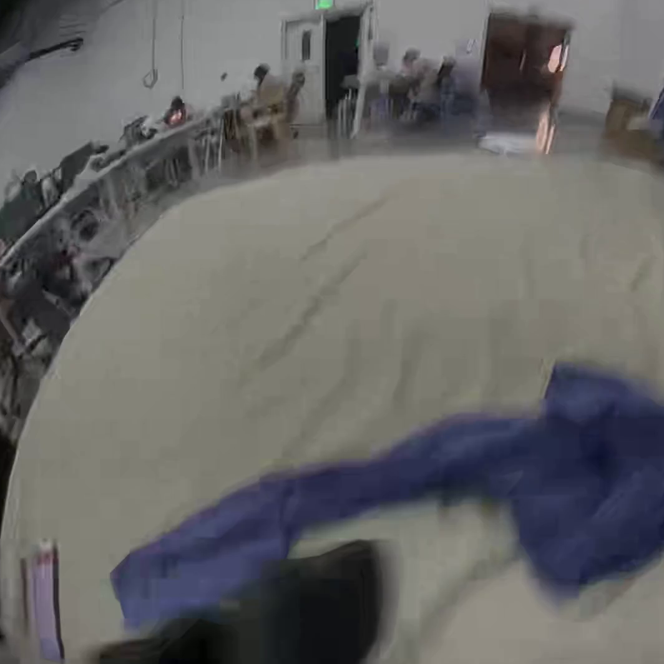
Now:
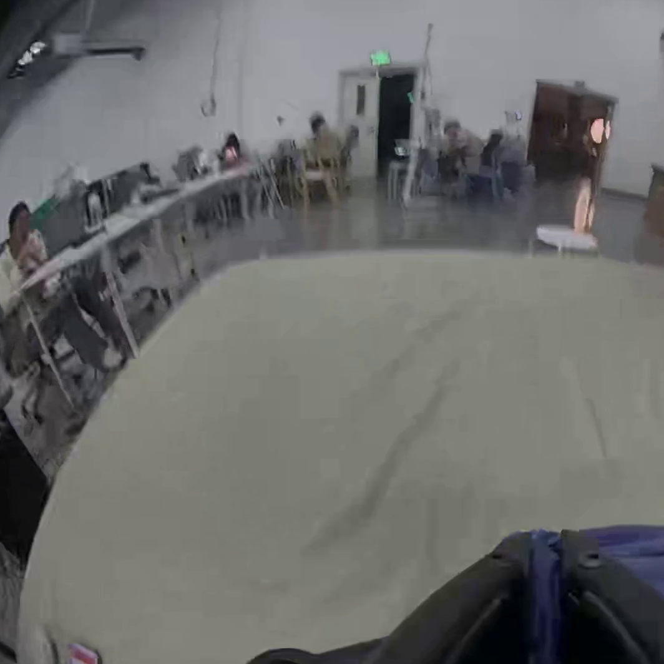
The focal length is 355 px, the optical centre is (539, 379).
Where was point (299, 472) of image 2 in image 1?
[237, 331]
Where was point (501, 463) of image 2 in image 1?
[425, 299]
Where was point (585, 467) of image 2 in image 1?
[510, 299]
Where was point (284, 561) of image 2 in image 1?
[215, 404]
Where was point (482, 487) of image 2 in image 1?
[404, 317]
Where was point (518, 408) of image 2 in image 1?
[446, 258]
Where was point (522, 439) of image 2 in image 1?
[447, 280]
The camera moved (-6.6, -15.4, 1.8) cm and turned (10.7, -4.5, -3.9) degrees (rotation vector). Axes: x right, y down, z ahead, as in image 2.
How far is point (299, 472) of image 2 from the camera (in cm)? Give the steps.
Same point in image 1: (237, 331)
Lens distortion: too large to triangulate
Depth by eye ≈ 41.8 cm
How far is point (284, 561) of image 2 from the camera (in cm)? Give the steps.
Same point in image 1: (215, 404)
Lens distortion: too large to triangulate
Depth by eye ≈ 31.7 cm
